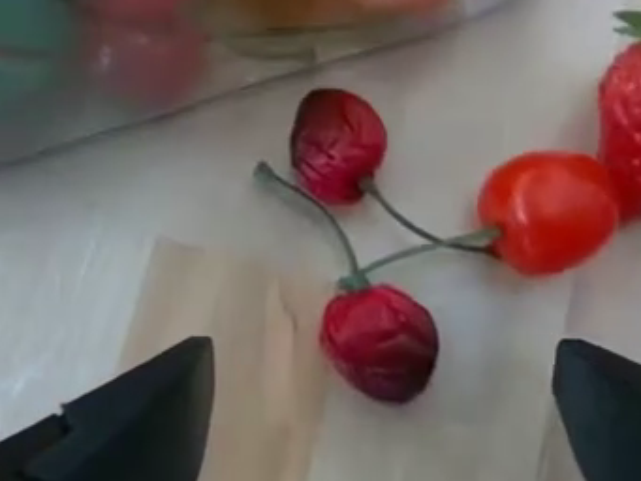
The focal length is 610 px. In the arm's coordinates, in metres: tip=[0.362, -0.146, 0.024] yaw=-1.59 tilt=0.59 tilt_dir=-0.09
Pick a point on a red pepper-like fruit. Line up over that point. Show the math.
Red pepper-like fruit: at (378, 337)
Where the gripper would land: (388, 364)
Error right in the picture ≈ -0.002 m
Error up in the picture ≈ 0.004 m
Picture right, in the arm's axes = (cos(yaw), sin(yaw)) = (cos(-1.59), sin(-1.59)) = (-0.019, -1.000)
Picture up, in the arm's axes = (-sin(yaw), cos(yaw)) = (1.000, -0.019)
Move = error right × picture right + error up × picture up = -0.002 × (-0.019, -1.000) + 0.004 × (1.000, -0.019) = (0.004, 0.002) m
Target = tip + move = (0.362, -0.146) + (0.004, 0.002) = (0.366, -0.144) m
Length of the move = √(0.004² + 0.002²) = 0.004 m
Already lined up (within 0.02 m)? 0.004 < 0.02, so yes
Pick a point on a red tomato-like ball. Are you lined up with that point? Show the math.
Red tomato-like ball: at (546, 201)
Where the gripper would land: (388, 364)
Error right in the picture ≈ 0.028 m
Error up in the picture ≈ 0.029 m
Picture right, in the arm's axes = (cos(yaw), sin(yaw)) = (cos(-1.59), sin(-1.59)) = (-0.019, -1.000)
Picture up, in the arm's axes = (-sin(yaw), cos(yaw)) = (1.000, -0.019)
Move = error right × picture right + error up × picture up = 0.028 × (-0.019, -1.000) + 0.029 × (1.000, -0.019) = (0.028, -0.029) m
Target = tip + move = (0.362, -0.146) + (0.028, -0.029) = (0.390, -0.175) m
Length of the move = √(0.028² + (-0.029)²) = 0.040 m
Lined up (within 0.02 m)? 0.040 ≥ 0.02, so no
